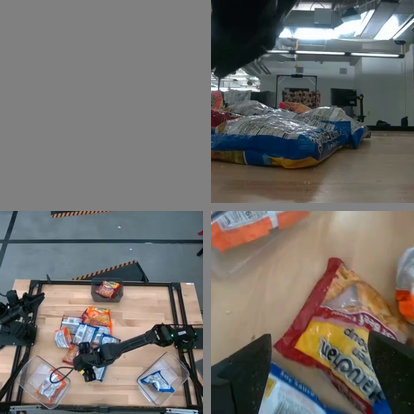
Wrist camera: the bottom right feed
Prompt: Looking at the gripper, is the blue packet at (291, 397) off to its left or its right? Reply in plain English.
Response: Relative to the gripper, the blue packet at (291, 397) is on the left.

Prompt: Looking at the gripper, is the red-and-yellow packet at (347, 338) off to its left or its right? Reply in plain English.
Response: Relative to the gripper, the red-and-yellow packet at (347, 338) is on the right.

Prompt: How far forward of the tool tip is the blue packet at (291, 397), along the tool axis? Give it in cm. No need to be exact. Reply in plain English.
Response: Looking down the gripper's axis, the fingertips are behind the blue packet at (291, 397) by 2 cm.

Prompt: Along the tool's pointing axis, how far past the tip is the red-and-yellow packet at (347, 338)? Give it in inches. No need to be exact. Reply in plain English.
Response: The gripper's remaining advance to be level with the red-and-yellow packet at (347, 338) is 2 in.

